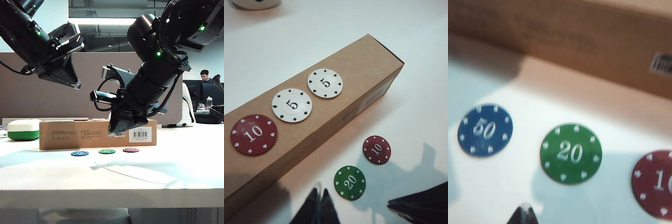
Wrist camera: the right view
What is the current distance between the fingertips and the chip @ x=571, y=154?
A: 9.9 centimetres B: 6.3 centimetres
B: 6.3 centimetres

